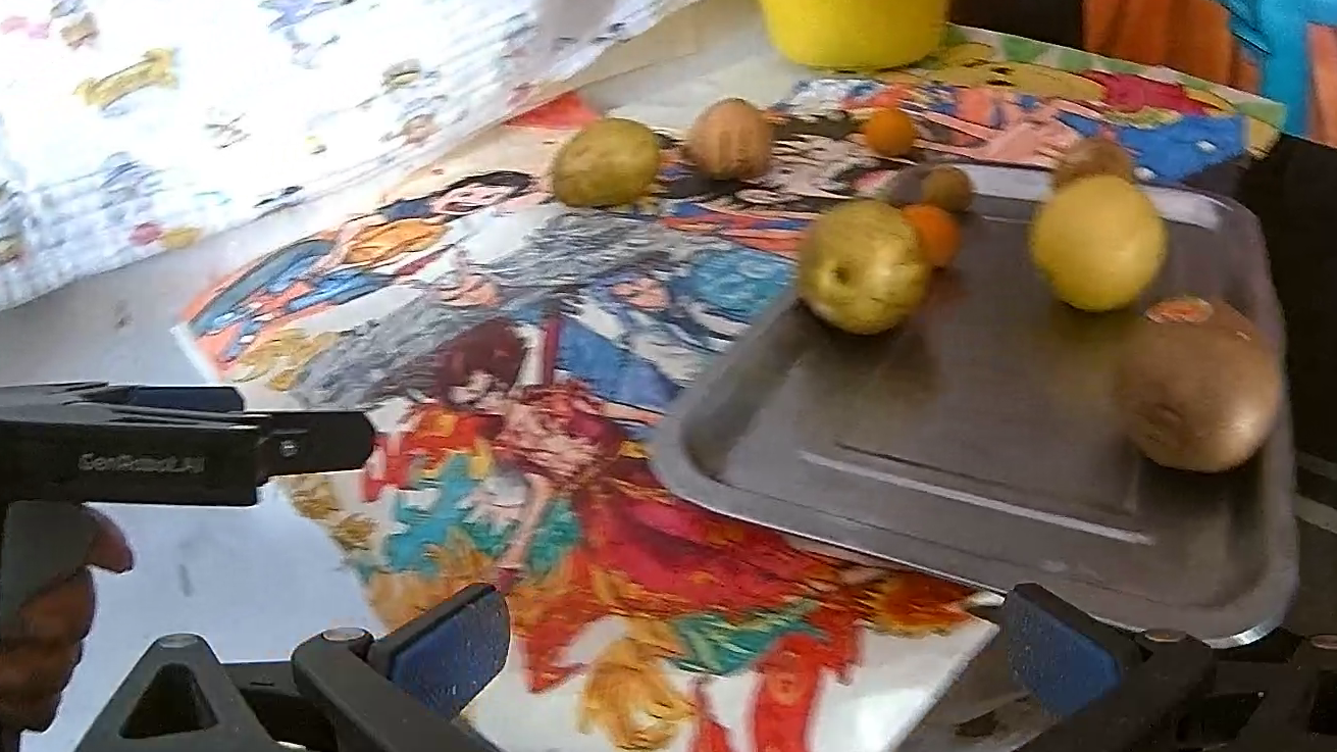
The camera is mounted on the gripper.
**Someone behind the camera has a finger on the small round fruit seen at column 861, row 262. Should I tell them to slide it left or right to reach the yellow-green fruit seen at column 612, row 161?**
left

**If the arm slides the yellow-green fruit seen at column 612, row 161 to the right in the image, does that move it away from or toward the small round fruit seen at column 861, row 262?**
toward

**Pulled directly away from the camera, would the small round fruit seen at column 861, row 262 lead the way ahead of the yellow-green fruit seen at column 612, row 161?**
no

